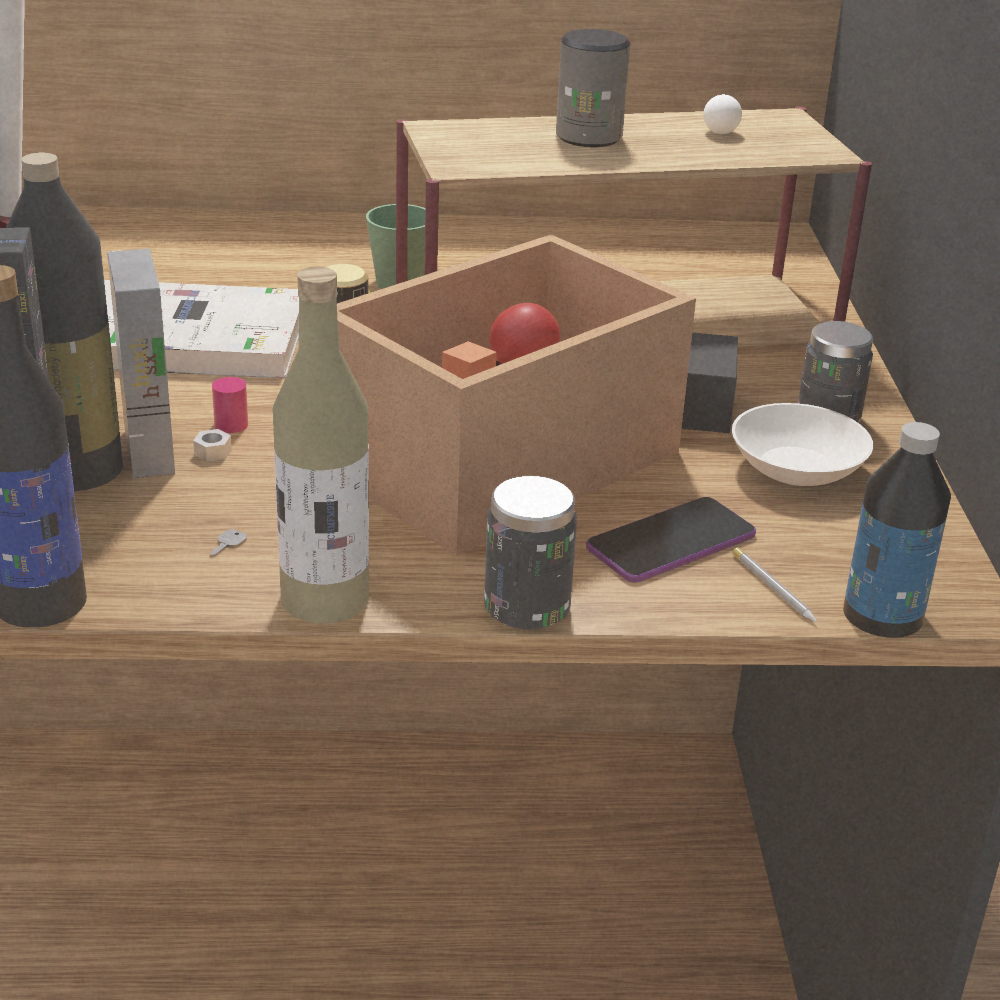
Query: Could you work out the distance between the box near (141, 361) and the nut near (212, 445)? Give it in centimeters. Round it. Leave out the unit.
Result: 12
Query: Of the ball near (722, 114) and the box near (141, 361), which is a longer way from the camera?
Result: ball
Query: what is distance of the point at (316, 819) to the camera
Give it in centimeters. Round it. Leave out the unit.
Result: 241
Query: Estimate depth: the nut near (212, 445). Give it in centimeters. Round it. Leave out the unit.
Result: 153
Query: Would you say the bottle near (72, 319) sits under 80 centimetres away from the camera? Reply YES or NO.
Result: NO
Query: Give an estimate of the distance between the ball near (722, 114) and the point at (838, 859). Give it in centimeters. Round it. Leave out the unit.
Result: 91
Query: Straight-line distance, the point at (148, 986) to the bottle near (72, 319)? Give it in centimeters. Round it. Leave out the unit.
Result: 110
